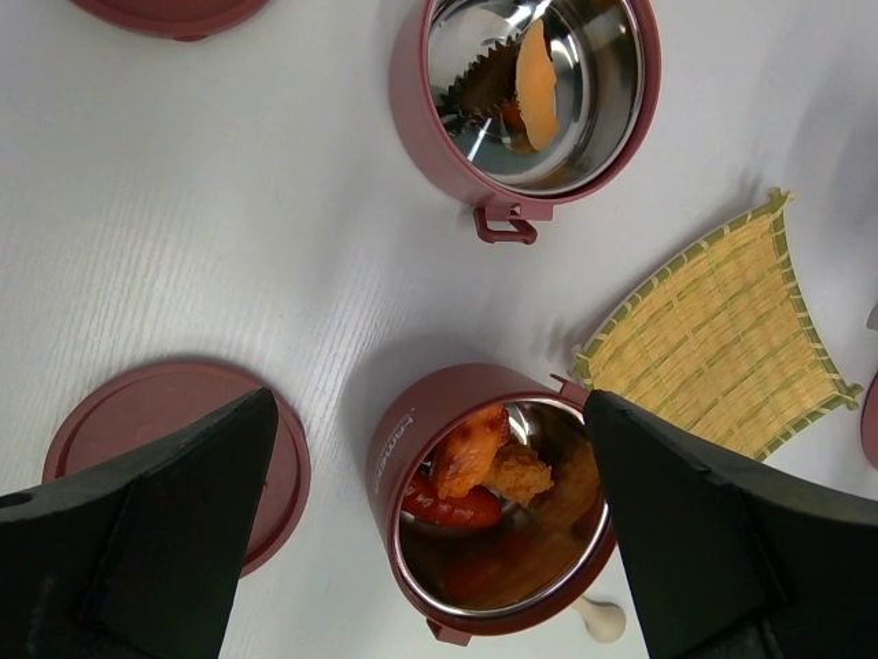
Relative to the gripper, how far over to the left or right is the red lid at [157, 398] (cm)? Roughly 16.3 cm to the left.
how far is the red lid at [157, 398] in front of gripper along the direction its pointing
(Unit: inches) I'd say 3.5 in.
